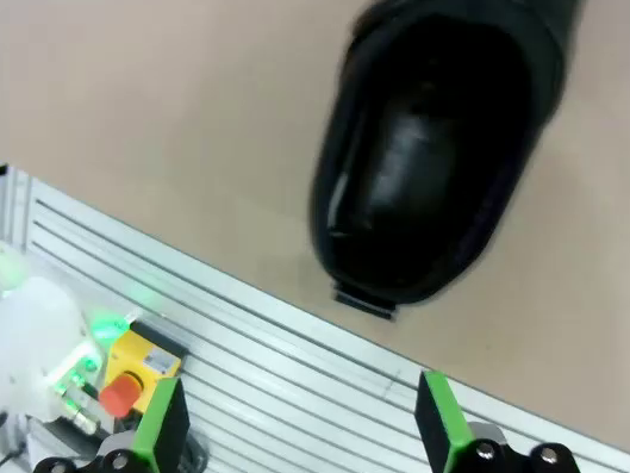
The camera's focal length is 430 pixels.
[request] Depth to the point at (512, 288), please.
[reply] 231 millimeters.
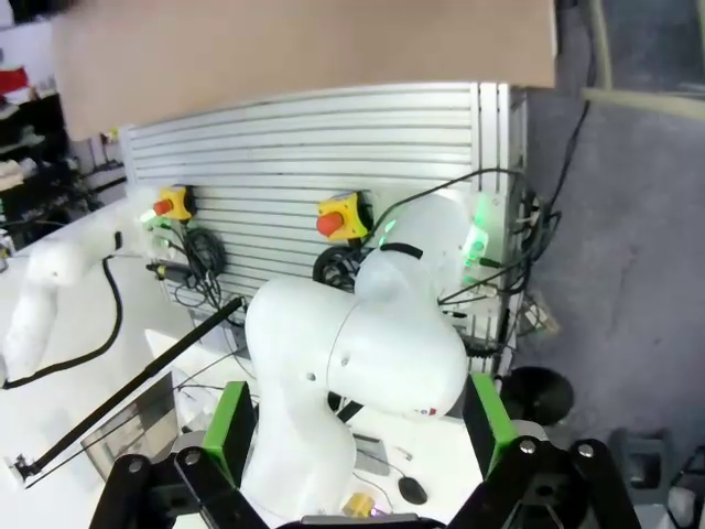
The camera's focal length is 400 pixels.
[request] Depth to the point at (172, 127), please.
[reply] 898 millimeters.
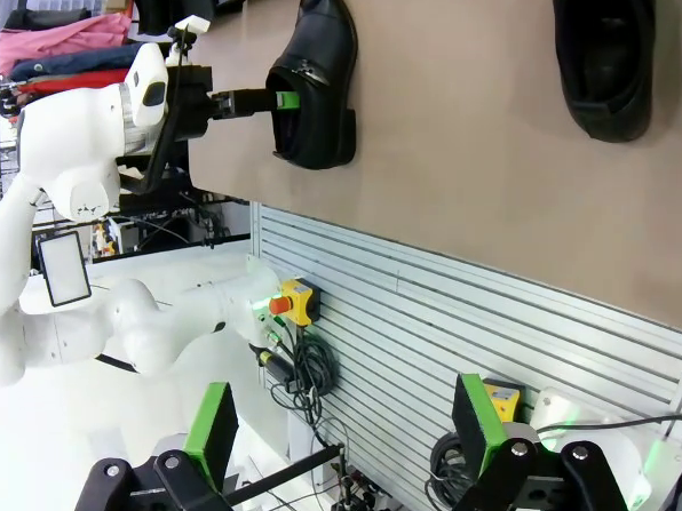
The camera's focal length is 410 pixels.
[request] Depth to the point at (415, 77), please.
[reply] 435 millimeters.
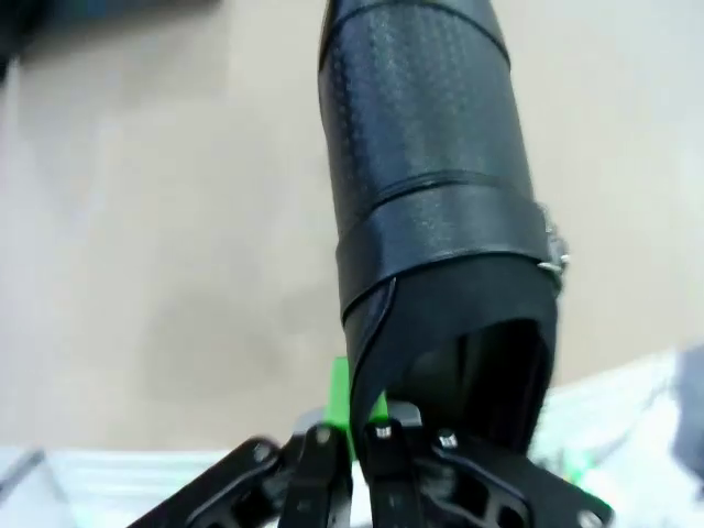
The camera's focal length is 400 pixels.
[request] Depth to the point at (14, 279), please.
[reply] 293 millimeters.
